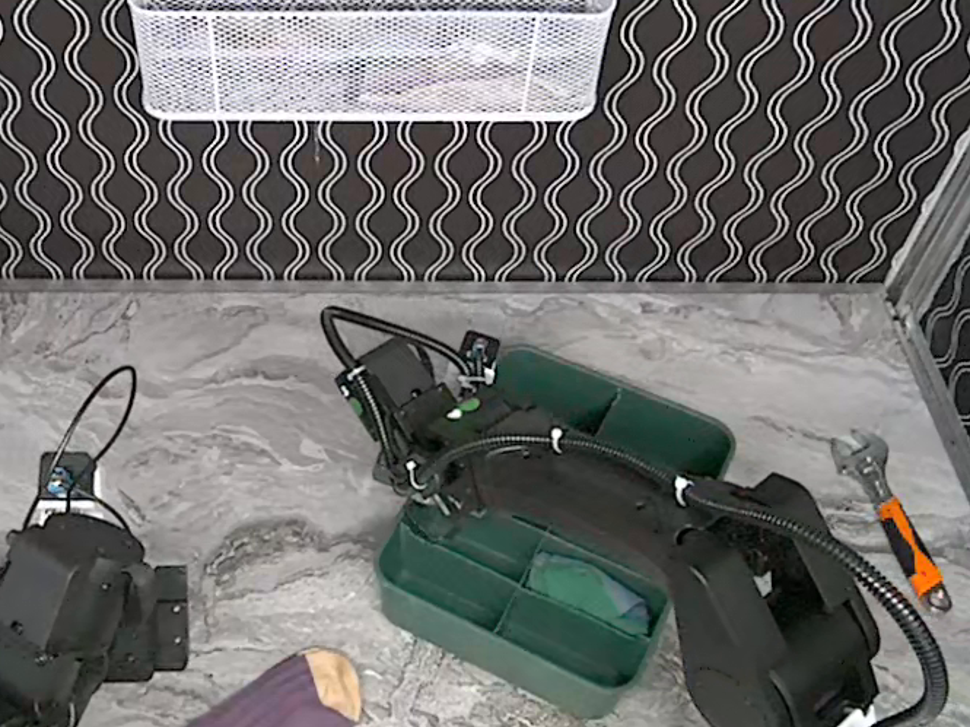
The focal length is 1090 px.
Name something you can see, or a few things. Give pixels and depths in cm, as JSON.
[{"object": "blue orange striped sock", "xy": [546, 570], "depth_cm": 93.5}]
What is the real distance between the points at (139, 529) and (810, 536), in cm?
62.7
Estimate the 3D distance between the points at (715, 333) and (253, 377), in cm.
50.9
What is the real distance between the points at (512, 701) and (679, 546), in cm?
38.8
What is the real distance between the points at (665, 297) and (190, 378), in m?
0.541
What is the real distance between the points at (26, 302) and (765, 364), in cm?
81.1
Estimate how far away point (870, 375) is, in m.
1.160
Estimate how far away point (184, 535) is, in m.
1.029
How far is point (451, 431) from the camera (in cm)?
74.6
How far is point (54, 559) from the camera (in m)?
0.548
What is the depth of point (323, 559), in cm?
101.6
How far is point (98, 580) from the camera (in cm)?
56.5
